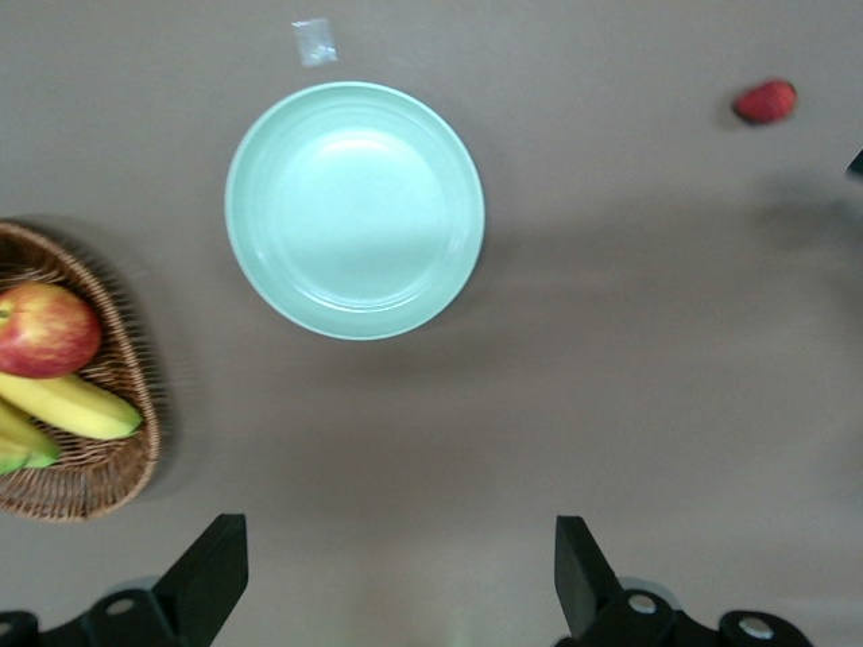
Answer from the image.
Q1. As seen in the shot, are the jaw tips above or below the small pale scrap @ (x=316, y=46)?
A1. The jaw tips appear below the small pale scrap @ (x=316, y=46) in the shot.

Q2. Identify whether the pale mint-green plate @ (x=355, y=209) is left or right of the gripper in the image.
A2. Hmm, left.

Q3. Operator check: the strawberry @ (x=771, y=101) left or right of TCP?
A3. Right.

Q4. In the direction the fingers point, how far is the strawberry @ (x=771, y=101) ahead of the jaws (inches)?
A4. About 9.5 in.

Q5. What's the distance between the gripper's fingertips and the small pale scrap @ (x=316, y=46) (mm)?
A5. The gap is 360 mm.

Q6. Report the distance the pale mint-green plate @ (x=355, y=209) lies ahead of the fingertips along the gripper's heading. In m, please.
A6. 0.269 m.

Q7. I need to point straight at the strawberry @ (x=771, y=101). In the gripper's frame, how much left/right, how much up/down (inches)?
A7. Move the gripper 10.2 in right and 8.3 in up.

